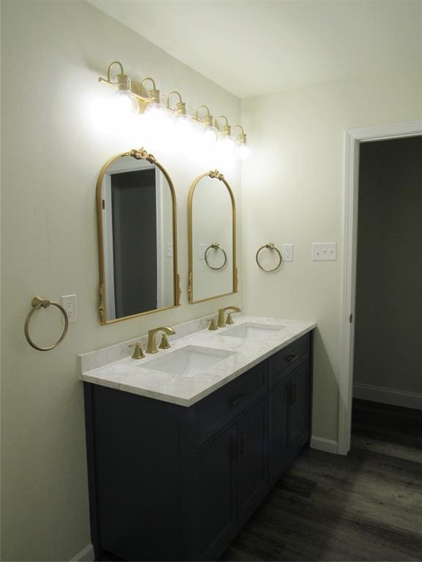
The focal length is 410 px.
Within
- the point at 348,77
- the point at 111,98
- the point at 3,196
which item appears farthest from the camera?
the point at 348,77

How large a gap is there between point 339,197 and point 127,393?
1807 mm

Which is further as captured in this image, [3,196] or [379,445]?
[379,445]

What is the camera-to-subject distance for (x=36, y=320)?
5.18 feet

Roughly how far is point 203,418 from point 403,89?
217 centimetres

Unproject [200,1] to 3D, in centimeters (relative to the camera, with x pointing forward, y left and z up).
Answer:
(175, 4, 118)

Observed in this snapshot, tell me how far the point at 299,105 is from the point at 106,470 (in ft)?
7.93

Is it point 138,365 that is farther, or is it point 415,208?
point 415,208

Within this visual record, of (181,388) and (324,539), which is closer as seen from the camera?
(181,388)

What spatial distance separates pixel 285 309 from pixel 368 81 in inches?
59.9

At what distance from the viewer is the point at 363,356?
3.66 m

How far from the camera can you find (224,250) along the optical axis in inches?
110

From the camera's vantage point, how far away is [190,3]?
1.76 meters

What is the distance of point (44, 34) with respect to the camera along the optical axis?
1.57m

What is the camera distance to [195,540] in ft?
5.12

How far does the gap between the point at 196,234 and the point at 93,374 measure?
3.57 ft

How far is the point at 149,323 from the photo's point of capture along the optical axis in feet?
7.07

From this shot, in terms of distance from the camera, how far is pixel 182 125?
216cm

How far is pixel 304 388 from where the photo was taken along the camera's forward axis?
2.69 metres

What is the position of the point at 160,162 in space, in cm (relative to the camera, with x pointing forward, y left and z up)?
(220, 27, 63)

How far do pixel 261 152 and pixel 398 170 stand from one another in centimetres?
128

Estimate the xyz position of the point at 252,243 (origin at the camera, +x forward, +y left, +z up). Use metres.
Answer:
(2.99, -0.30, 0.27)

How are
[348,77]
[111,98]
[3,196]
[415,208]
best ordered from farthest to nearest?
[415,208] → [348,77] → [111,98] → [3,196]
